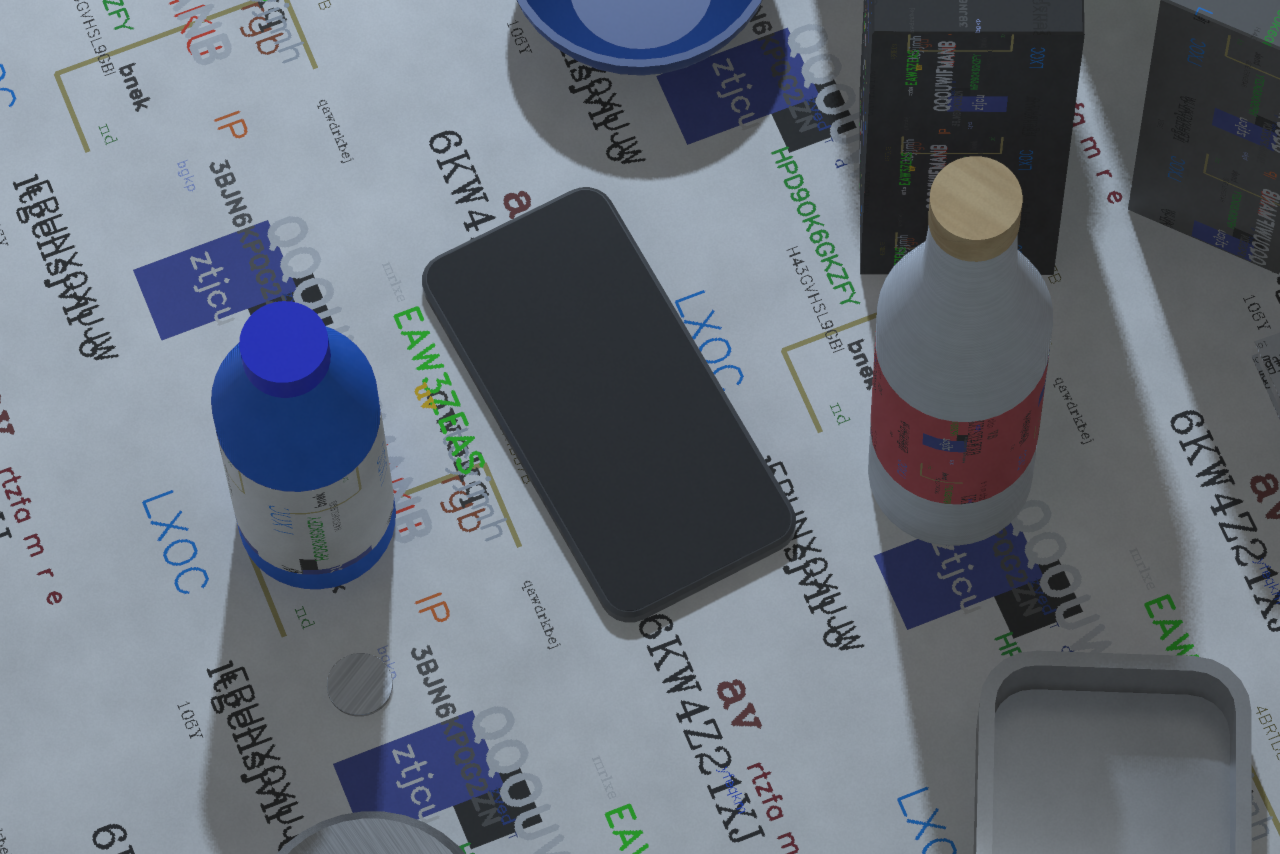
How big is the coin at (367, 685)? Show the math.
Physical size ≈ 2.3 cm
Endpoints: (327, 685), (392, 685)
Size in pixels = 392 − 327 = 65 px
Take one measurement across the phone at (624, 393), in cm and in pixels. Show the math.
Physical size ≈ 7.8 cm
Endpoints: (516, 456), (699, 351)
Size in pixels = √((699 − 516)² + (456 − 351)²) = 211 px
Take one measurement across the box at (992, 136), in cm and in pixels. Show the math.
Physical size ≈ 7.4 cm
Endpoints: (859, 136), (1070, 137)
Size in pixels = √((1070 − 859)² + (137 − 136)²) = 211 px
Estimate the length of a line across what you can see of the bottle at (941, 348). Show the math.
Physical size ≈ 5.9 cm
Endpoints: (875, 344), (1048, 356)
Size in pixels = √((1048 − 875)² + (356 − 344)²) = 173 px
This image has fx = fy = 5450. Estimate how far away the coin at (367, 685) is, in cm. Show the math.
Distance = focal length × physical size ÷ size in pixels = 5450 × 2.3 ÷ 65 = 192.8 cm
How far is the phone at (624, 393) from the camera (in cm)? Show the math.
Distance = focal length × physical size ÷ size in pixels = 5450 × 7.8 ÷ 211 = 201.5 cm
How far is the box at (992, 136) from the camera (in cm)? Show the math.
Distance = focal length × physical size ÷ size in pixels = 5450 × 7.4 ÷ 211 = 191.1 cm
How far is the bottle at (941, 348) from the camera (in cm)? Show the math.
Distance = focal length × physical size ÷ size in pixels = 5450 × 5.9 ÷ 173 = 185.9 cm
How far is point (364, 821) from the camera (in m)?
1.894
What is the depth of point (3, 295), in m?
2.012
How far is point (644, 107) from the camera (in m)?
2.038
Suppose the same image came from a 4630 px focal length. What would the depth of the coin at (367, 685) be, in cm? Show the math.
Distance = focal length × physical size ÷ size in pixels = 4630 × 2.3 ÷ 65 = 163.8 cm
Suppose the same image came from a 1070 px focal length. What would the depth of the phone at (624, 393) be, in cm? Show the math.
Distance = focal length × physical size ÷ size in pixels = 1070 × 7.8 ÷ 211 = 39.6 cm
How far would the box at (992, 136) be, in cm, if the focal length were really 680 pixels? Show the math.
Distance = focal length × physical size ÷ size in pixels = 680 × 7.4 ÷ 211 = 23.8 cm
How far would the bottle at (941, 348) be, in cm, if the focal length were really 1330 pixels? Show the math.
Distance = focal length × physical size ÷ size in pixels = 1330 × 5.9 ÷ 173 = 45.4 cm
